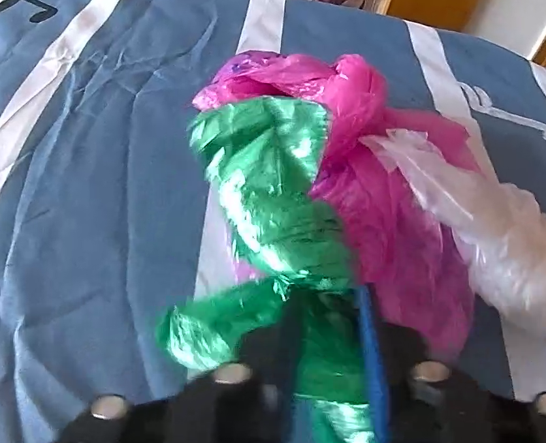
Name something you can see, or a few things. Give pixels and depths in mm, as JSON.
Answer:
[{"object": "pink bag", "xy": [386, 218], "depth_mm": 148}, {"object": "striped cloth", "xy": [6, 179], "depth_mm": 164}, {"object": "white bag", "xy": [522, 269], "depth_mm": 119}, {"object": "green bag", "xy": [267, 191], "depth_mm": 120}]

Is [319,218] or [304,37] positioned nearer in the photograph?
[319,218]

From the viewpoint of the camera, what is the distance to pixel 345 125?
0.149 metres

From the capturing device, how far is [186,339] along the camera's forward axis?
11.7 centimetres

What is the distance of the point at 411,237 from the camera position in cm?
14.9

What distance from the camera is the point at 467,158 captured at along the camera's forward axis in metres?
0.183

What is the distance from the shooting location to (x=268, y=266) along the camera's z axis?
116 mm

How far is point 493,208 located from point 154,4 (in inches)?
10.64

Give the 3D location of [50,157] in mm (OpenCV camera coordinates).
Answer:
(-110, -29, 174)

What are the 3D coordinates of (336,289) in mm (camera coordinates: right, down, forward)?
(18, 20, 116)

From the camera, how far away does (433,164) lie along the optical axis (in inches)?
4.84

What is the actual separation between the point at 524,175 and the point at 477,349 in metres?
0.127

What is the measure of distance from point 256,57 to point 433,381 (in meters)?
0.154

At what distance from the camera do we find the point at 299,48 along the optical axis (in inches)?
9.86

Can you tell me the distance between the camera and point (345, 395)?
3.94 inches

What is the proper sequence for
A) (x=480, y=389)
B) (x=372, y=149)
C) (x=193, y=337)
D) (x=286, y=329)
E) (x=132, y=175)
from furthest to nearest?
1. (x=132, y=175)
2. (x=372, y=149)
3. (x=193, y=337)
4. (x=286, y=329)
5. (x=480, y=389)

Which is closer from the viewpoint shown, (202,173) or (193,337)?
(193,337)

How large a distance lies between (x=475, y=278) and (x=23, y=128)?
224 millimetres
